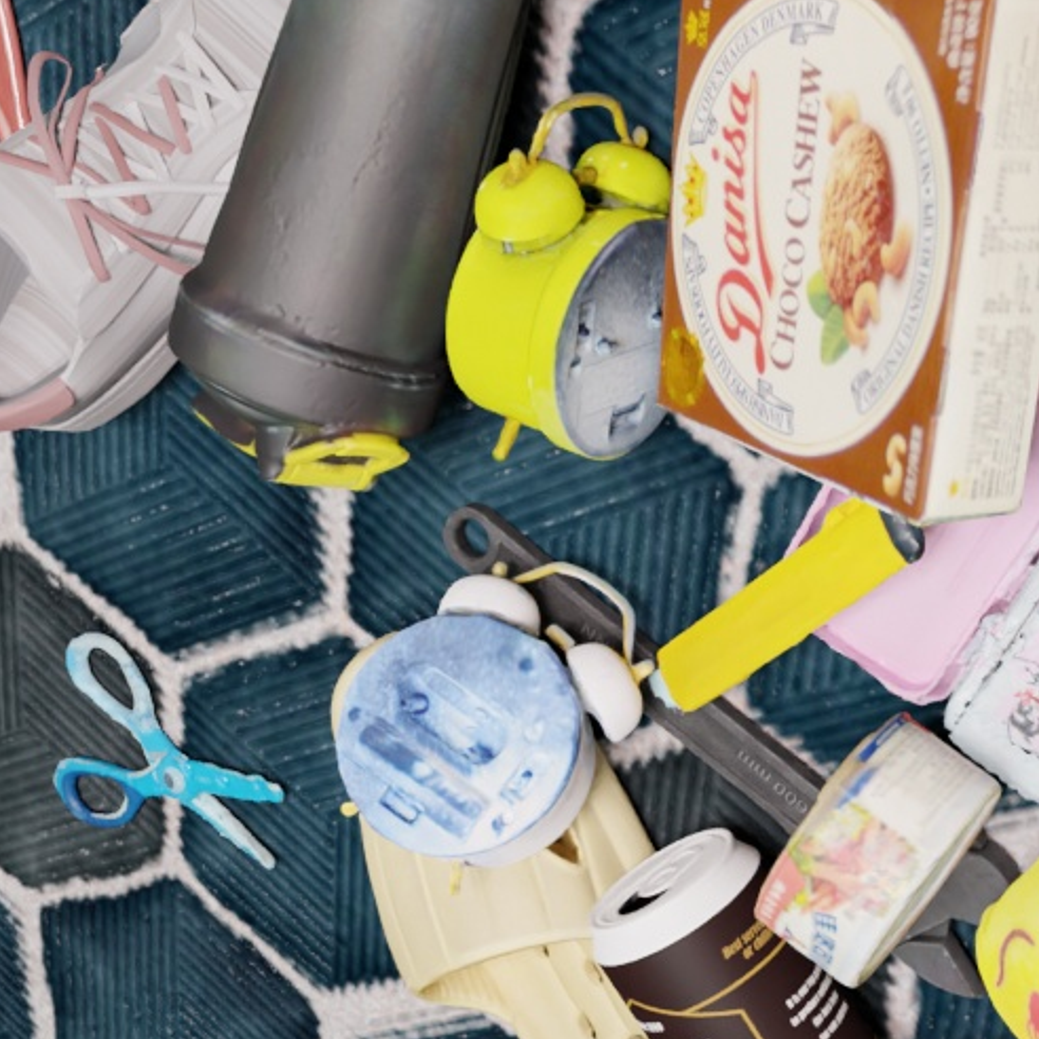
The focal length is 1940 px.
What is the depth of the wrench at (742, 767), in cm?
71.8
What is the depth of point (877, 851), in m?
0.623
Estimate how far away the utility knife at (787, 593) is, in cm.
65.2
